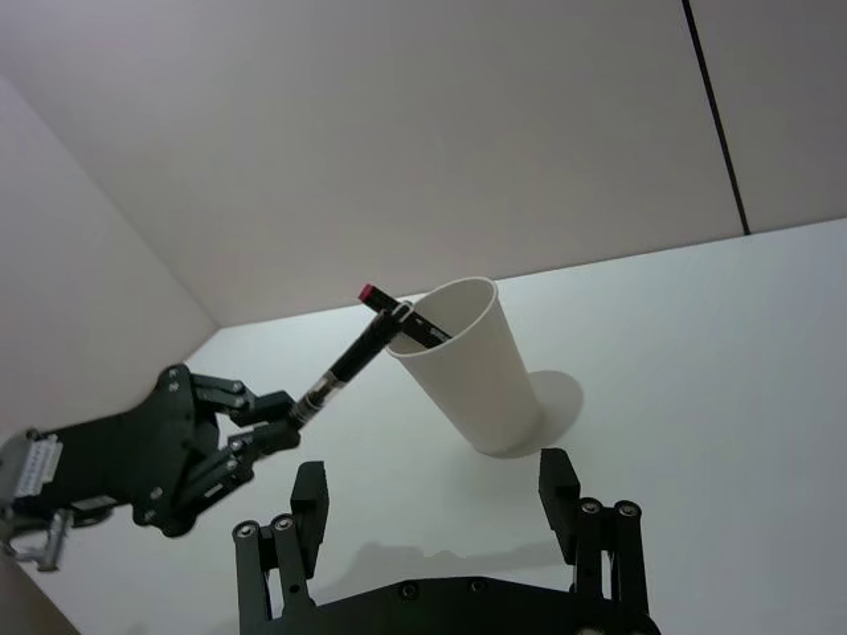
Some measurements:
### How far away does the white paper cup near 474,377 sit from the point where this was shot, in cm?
approx. 34.5 centimetres

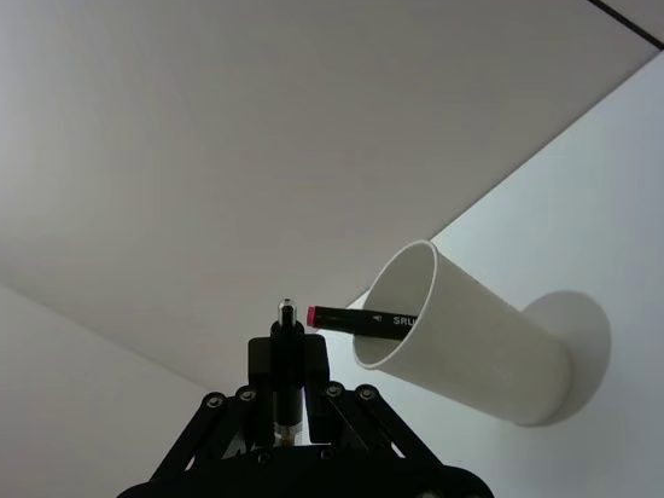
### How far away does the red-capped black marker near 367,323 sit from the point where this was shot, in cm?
approx. 32.0 centimetres

